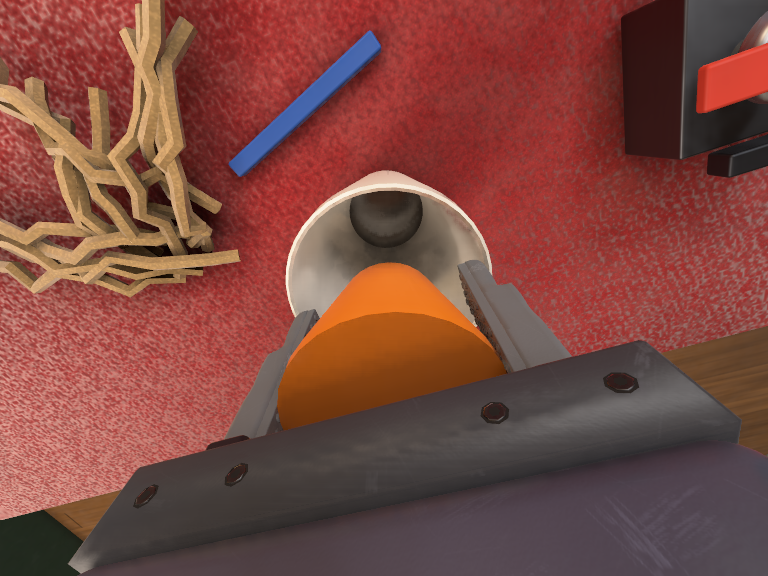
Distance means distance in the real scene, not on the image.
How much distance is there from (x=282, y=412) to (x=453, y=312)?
0.057 m

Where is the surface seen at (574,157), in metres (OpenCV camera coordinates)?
(0.163, -0.112, 0.286)

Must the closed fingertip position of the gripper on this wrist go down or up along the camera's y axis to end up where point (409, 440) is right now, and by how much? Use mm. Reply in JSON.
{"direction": "down", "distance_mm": 19}

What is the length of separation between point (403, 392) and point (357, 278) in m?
0.054

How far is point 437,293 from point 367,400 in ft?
0.136

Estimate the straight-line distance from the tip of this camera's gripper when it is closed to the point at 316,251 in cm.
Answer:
6.8

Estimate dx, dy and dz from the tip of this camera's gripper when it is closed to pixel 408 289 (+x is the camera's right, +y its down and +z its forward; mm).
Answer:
(4, -7, -54)

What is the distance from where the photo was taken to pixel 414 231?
0.309 meters

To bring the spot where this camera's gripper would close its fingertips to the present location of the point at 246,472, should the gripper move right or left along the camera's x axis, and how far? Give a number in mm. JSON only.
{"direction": "left", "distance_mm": 30}

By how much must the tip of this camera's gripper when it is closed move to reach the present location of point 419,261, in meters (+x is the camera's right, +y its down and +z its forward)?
(0.025, -0.029, 0.110)

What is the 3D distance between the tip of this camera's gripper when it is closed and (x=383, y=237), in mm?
165

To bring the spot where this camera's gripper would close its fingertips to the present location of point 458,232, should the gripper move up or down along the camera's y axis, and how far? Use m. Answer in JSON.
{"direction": "up", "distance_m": 0.039}

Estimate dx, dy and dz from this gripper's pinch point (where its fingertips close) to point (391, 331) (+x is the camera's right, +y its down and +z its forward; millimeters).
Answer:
(-1, 3, -71)

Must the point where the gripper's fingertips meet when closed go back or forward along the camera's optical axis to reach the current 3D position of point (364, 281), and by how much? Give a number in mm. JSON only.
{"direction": "back", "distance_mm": 37}

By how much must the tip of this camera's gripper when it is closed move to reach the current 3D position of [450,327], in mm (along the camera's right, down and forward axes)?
(14, 2, -71)

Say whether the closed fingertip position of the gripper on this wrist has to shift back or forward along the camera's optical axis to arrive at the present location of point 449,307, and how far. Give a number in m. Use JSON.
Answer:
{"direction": "back", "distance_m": 0.058}

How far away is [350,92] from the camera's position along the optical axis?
0.869 ft

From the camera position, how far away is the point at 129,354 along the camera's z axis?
0.373 metres

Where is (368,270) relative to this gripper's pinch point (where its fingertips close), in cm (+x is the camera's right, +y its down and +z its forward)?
(-1.0, -1.5, -1.7)

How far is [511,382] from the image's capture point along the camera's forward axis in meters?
0.062
